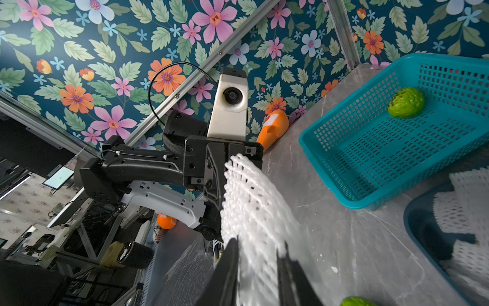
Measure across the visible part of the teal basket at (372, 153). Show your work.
Real size ≈ 26.2 cm
Edges: (377, 74), (435, 171)
Apparent size = √((435 - 377)² + (171 - 74)²) = 113 px
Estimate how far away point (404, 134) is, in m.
0.436
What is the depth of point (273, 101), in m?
0.768
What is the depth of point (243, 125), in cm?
21.3
